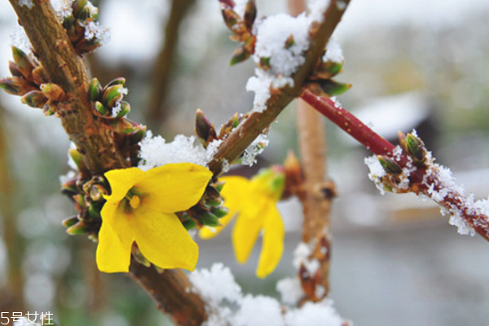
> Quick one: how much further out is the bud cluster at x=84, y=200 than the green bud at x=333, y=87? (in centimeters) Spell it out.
two centimetres
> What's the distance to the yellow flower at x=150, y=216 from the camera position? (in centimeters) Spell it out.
thirteen centimetres
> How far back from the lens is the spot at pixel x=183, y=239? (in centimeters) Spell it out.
twelve centimetres
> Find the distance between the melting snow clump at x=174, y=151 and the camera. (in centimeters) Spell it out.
thirteen centimetres
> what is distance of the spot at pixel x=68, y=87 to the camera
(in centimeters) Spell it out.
eleven centimetres
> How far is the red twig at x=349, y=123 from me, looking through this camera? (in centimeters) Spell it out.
eleven centimetres
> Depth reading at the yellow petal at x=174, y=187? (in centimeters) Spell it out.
twelve centimetres
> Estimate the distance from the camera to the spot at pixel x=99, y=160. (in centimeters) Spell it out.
twelve centimetres
